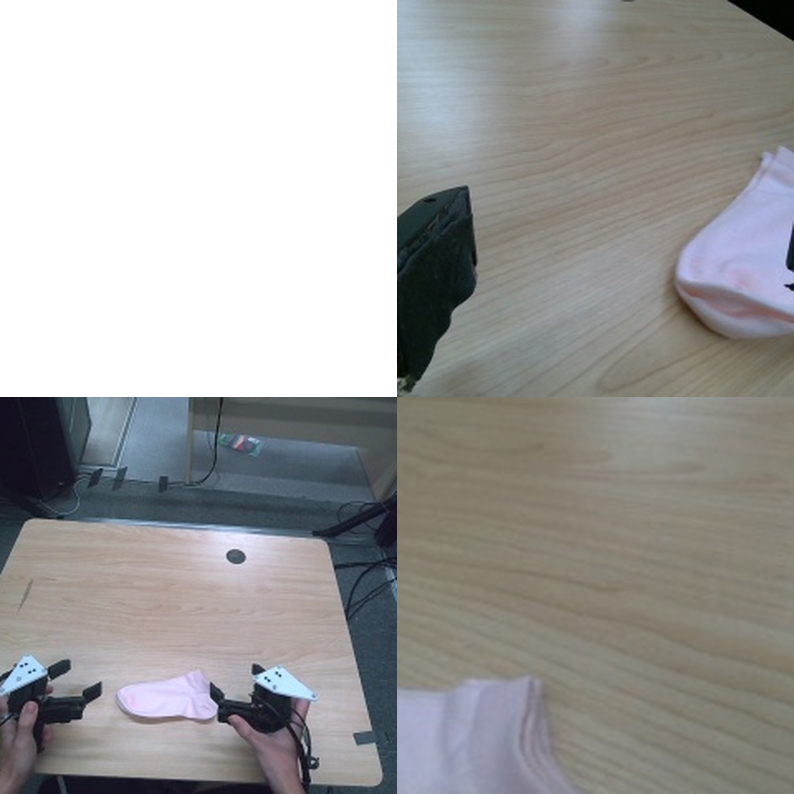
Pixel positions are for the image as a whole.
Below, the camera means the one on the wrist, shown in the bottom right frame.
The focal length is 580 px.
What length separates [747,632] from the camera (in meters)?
0.211

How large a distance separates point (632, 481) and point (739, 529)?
2.49 inches

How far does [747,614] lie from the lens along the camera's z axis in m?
0.217

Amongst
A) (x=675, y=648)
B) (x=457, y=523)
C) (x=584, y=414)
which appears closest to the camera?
(x=675, y=648)

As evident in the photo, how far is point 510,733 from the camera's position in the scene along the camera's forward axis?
0.609 ft

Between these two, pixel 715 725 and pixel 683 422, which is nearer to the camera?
pixel 715 725

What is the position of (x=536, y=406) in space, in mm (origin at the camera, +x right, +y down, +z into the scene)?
(-37, -118, 368)

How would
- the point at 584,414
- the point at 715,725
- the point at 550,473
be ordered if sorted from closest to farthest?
1. the point at 715,725
2. the point at 550,473
3. the point at 584,414

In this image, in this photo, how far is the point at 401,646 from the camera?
226 mm

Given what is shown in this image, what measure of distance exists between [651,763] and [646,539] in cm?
11.0

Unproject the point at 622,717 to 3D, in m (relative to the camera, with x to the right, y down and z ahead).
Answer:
(0.009, 0.040, 0.190)

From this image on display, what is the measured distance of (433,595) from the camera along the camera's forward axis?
0.247 metres

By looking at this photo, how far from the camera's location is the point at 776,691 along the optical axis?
191mm

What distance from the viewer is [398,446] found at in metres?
0.355

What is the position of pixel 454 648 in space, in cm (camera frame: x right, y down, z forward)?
(-5.5, 2.1, 22.2)

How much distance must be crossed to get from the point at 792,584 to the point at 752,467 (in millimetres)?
84

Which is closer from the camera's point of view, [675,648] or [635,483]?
[675,648]

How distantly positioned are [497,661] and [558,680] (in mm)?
26

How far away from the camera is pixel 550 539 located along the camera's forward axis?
0.264 metres

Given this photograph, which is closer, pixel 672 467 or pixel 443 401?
pixel 672 467

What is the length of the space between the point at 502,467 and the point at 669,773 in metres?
0.204

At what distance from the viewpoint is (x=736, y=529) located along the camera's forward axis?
0.254 metres

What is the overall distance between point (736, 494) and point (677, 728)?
131mm
